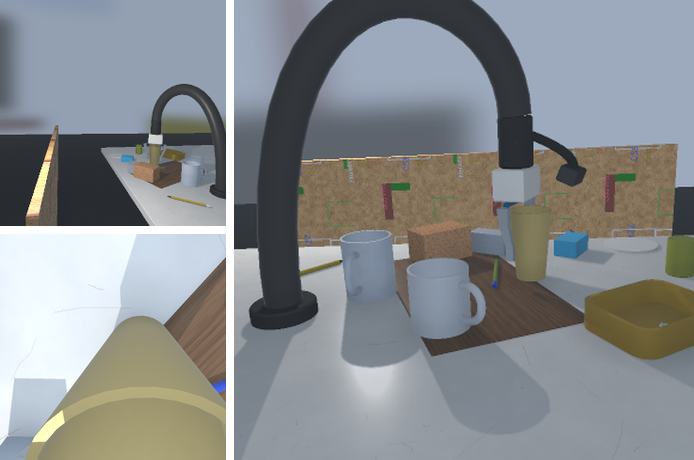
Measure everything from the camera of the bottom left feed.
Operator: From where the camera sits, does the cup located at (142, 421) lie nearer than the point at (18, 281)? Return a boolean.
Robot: True
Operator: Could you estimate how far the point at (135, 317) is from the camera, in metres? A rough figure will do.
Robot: ~0.15 m
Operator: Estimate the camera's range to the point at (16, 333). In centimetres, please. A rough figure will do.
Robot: ~17 cm
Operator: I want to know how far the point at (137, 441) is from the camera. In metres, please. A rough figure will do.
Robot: ~0.11 m
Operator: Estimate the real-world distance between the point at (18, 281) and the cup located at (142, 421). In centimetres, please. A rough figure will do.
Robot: ~12 cm
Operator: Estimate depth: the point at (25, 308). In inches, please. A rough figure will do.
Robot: ~7 in
